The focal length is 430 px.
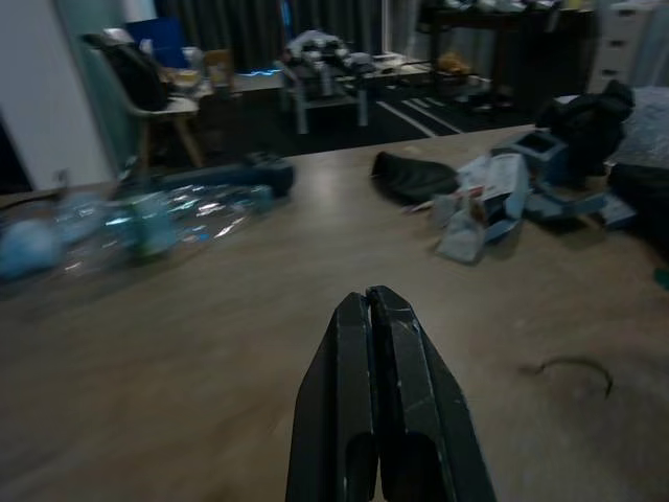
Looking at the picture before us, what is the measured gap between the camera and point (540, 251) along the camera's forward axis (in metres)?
0.38

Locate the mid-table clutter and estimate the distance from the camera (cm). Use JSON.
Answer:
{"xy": [491, 192], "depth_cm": 41.9}

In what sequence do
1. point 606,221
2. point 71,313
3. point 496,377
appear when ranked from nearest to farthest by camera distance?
point 496,377 < point 71,313 < point 606,221

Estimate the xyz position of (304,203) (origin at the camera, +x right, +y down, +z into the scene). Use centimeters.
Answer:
(-4.0, -5.4, 48.5)

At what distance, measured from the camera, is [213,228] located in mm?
437

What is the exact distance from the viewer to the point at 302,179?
54.9 centimetres

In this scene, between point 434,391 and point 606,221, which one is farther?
point 606,221

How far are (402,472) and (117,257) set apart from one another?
391 mm

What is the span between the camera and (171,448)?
0.733 ft

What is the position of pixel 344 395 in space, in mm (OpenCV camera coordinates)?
(1, 24, 72)

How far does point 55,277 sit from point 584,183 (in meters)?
0.56

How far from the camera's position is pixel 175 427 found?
0.768ft

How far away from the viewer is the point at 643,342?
273 millimetres

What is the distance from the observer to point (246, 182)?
47.9 cm

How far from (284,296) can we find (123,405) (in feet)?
0.43

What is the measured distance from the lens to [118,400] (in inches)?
9.96

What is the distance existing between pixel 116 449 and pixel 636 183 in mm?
480

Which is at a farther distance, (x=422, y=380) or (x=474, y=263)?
(x=474, y=263)
